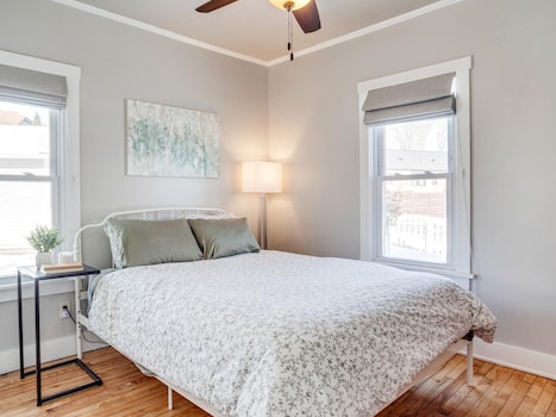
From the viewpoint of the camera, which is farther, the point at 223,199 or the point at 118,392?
the point at 223,199

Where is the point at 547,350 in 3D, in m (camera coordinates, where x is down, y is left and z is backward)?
(0.98, -1.85, -2.78)

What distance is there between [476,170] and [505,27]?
3.41 feet

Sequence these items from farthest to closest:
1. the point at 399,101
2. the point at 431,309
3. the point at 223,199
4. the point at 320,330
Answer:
the point at 223,199
the point at 399,101
the point at 431,309
the point at 320,330

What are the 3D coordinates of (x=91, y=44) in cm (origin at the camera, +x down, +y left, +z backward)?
(-134, 153, -311)

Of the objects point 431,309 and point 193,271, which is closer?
point 431,309

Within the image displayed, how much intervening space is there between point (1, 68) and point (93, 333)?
6.59ft

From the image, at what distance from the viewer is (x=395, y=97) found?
3341 mm

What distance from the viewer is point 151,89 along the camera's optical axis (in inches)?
138

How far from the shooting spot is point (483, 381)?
2.71 metres

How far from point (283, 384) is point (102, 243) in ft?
7.70

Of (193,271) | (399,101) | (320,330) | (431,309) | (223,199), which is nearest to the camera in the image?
(320,330)

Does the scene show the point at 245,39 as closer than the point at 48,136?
No

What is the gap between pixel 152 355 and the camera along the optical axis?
2092mm

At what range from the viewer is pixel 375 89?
3.53 meters

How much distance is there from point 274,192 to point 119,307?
2194 mm

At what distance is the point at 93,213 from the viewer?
124 inches

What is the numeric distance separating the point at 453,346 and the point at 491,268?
92cm

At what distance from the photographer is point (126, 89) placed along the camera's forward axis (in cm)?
333

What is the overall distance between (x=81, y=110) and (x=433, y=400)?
326 centimetres

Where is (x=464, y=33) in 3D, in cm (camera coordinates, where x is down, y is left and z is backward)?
(-135, -144, -304)

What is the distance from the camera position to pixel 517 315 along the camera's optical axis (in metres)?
2.89

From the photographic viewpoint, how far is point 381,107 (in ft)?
11.3
